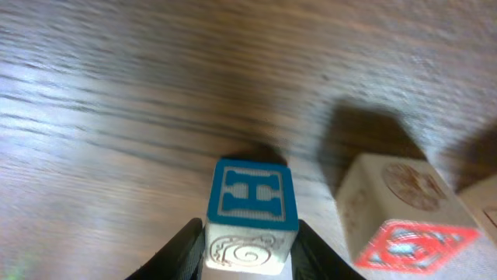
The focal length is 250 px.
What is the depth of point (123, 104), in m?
0.09
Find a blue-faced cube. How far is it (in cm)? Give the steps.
Pixel: (252, 220)
Opposite edges: (207, 212), (297, 222)
Size in pixels = sqrt((297 - 207)^2 + (222 - 212)^2) = 91 px
Physical size: about 3.0 cm
Distance from the camera = focal length * physical size / size in pixels = 250 * 3.0 / 91 = 8.2 cm
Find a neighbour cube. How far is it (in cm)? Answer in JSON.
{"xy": [409, 225], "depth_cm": 7.7}
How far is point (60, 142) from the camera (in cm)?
10.1
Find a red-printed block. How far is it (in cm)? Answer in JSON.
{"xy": [411, 247], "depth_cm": 8.3}
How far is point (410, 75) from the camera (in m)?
0.08
